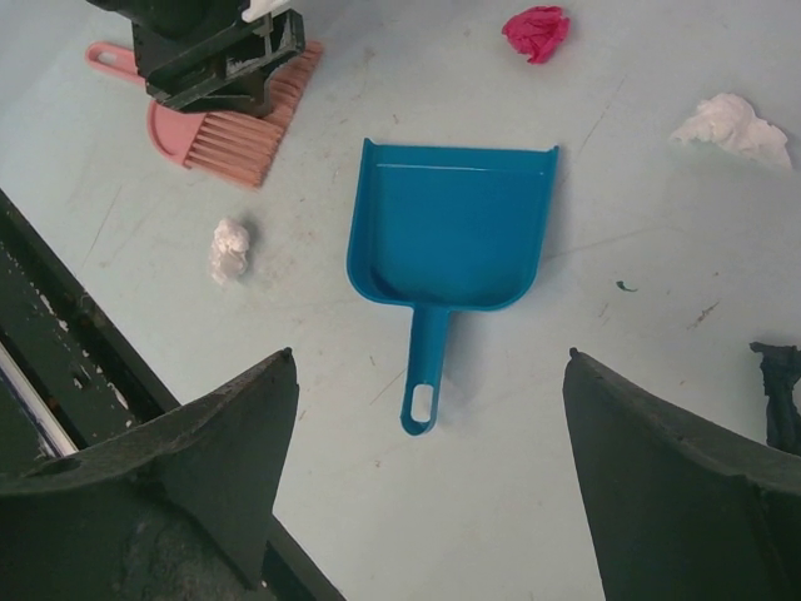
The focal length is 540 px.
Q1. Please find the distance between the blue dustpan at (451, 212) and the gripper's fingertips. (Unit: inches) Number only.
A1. 8.3

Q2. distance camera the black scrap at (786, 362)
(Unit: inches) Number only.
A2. 11.2

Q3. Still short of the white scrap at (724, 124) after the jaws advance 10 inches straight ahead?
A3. no

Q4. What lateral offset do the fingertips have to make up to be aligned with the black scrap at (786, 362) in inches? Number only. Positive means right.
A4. +7.4

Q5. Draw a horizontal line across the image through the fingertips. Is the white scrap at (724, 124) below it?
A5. no

